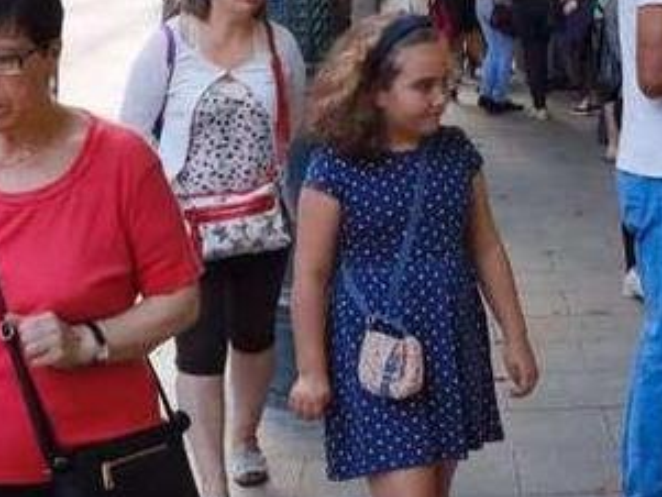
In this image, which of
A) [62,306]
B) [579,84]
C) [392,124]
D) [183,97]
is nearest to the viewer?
[62,306]

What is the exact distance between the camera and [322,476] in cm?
576

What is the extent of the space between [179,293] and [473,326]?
102cm

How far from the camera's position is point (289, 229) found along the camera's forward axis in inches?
215

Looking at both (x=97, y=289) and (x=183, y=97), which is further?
(x=183, y=97)

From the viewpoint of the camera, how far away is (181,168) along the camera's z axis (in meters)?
4.99

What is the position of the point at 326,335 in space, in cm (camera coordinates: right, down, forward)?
(-1, 18, 385)

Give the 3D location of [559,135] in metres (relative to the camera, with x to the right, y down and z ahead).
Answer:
(1.65, -0.82, 13.41)

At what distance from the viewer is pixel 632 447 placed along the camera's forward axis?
4925 mm

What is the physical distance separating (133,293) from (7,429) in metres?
0.29

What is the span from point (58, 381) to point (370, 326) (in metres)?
0.99

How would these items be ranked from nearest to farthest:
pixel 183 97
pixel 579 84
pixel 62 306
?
pixel 62 306 → pixel 183 97 → pixel 579 84

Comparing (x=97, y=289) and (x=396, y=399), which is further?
(x=396, y=399)

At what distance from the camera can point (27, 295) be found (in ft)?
9.59

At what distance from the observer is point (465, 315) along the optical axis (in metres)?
3.86

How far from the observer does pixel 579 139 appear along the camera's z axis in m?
13.2

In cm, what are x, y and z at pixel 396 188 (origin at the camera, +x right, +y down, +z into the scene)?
(13, -12, 377)

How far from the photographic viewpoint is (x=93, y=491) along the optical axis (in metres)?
2.93

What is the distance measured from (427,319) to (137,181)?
0.97m

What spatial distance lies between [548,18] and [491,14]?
0.52 m

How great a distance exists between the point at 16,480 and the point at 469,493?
9.02 ft

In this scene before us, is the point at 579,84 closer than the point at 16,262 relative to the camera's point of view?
No

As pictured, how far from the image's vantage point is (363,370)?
12.4ft
